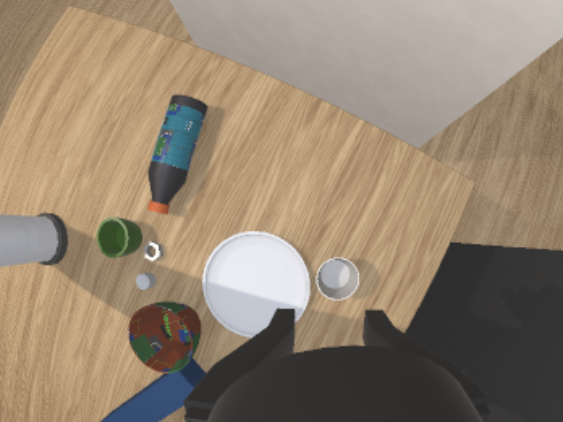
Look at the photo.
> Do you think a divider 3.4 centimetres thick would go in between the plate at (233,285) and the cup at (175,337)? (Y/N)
N.
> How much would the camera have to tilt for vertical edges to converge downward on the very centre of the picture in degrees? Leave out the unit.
6
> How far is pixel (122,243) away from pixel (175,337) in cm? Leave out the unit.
16.3
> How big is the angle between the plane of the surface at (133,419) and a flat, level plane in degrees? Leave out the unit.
0
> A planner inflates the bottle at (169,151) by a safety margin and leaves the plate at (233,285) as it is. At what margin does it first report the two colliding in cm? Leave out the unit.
8.2
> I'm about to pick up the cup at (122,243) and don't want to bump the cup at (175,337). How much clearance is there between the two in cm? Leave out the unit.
8.2
